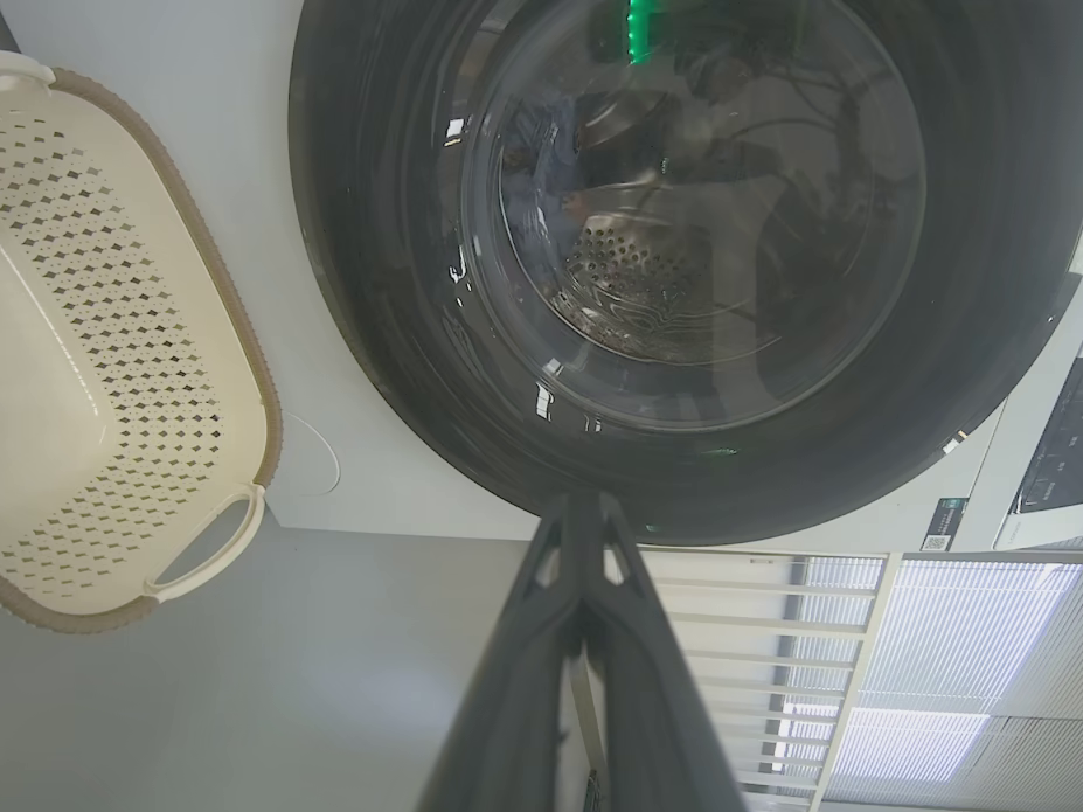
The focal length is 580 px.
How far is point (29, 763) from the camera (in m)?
0.372
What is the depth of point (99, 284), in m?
0.397
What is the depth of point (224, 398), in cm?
44.2
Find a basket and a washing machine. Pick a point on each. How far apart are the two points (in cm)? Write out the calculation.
Basket: at (66, 413), depth ≈ 41.9 cm
Washing machine: at (756, 264), depth ≈ 39.9 cm
Gap across the image ≈ 52.1 cm
Depth gap = 41.9 - 39.9 = 2.0 cm
Total distance = √(gap across the image² + depth gap²) = √(52.1² + 2.0²) = 52.1 cm
